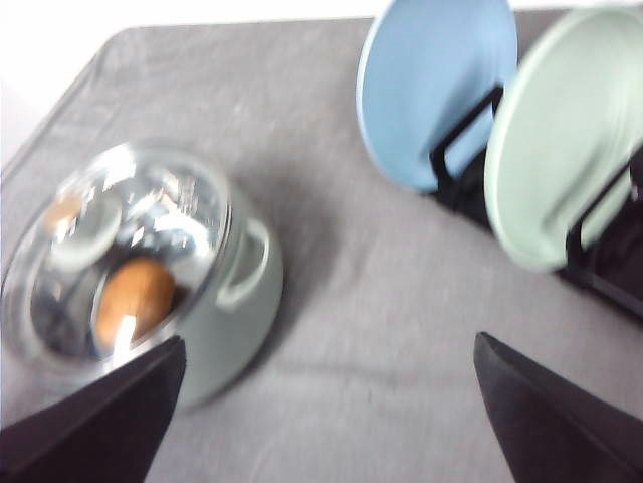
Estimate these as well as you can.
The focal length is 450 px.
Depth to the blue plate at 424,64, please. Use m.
Approximately 0.441 m.
